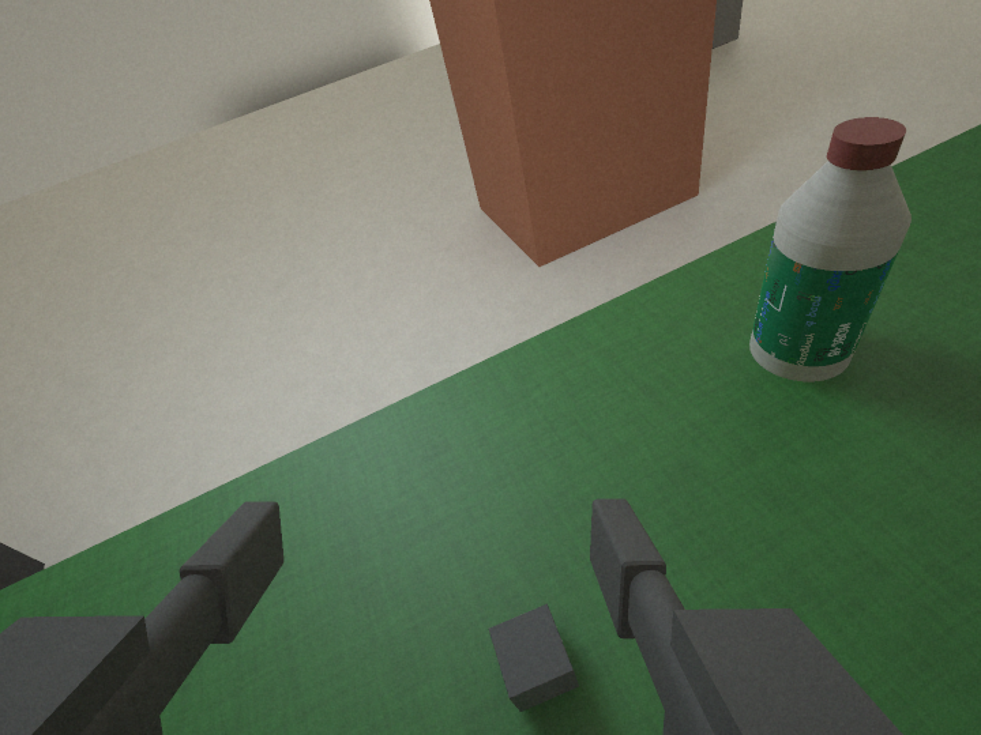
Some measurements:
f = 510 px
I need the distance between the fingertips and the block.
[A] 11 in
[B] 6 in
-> B
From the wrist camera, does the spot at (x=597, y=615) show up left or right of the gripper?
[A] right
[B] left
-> A
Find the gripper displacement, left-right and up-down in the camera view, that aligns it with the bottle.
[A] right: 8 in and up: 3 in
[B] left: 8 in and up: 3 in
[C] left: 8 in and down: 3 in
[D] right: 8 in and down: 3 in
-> A
